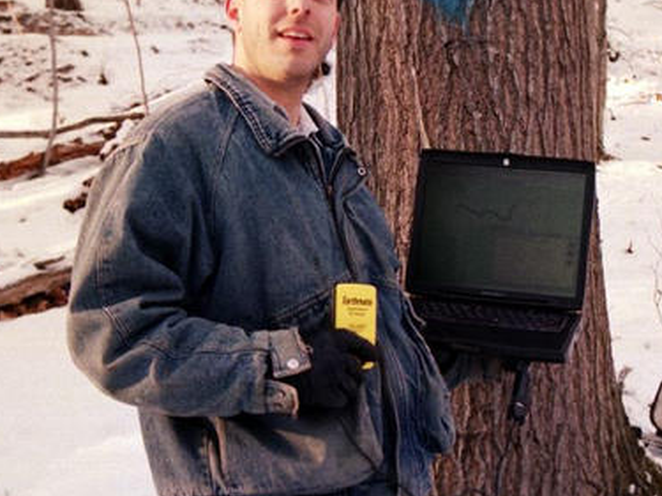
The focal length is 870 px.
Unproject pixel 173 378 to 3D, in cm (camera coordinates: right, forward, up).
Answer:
(-26, 150, -22)

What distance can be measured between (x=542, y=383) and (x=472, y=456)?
0.31m

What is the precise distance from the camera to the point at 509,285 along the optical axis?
2.32 meters

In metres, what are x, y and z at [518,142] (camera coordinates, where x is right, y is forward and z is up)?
(0.58, 2.64, 0.33)

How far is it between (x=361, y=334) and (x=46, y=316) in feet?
17.6

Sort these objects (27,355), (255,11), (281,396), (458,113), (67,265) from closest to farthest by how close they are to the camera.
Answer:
1. (281,396)
2. (255,11)
3. (458,113)
4. (27,355)
5. (67,265)

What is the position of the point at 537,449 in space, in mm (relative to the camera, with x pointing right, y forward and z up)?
(646, 2722, -628)

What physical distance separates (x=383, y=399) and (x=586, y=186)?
0.94 meters

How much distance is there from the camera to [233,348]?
1.52m

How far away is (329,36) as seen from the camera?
1.82 meters

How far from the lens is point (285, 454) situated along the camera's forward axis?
1.62 m

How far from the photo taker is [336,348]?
5.10 ft

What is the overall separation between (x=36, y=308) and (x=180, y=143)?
5.43 metres

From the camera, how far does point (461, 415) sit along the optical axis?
8.76 ft

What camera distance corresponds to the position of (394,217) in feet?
8.83

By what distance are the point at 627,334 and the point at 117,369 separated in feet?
14.6

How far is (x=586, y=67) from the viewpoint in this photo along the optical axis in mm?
2775

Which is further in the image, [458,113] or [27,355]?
[27,355]

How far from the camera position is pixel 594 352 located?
2860 millimetres

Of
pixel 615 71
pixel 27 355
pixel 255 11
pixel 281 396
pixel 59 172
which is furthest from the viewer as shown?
pixel 615 71

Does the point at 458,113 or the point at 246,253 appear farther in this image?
the point at 458,113

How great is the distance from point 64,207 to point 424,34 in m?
7.26

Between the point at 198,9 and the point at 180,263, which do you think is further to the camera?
the point at 198,9
